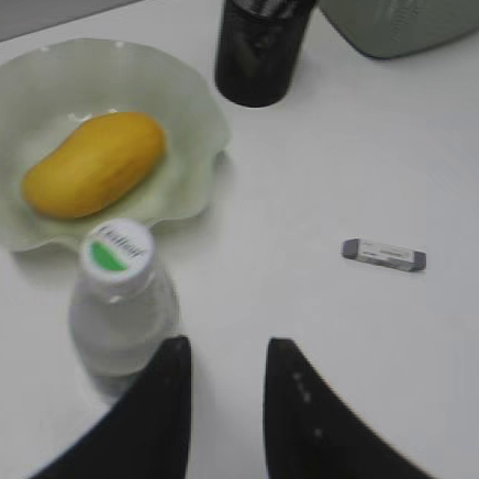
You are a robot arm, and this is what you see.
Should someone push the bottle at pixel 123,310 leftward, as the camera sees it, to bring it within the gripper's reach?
no
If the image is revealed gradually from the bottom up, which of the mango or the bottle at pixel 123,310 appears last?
the mango
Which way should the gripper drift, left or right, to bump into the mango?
left
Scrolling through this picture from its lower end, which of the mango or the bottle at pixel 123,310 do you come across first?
the bottle
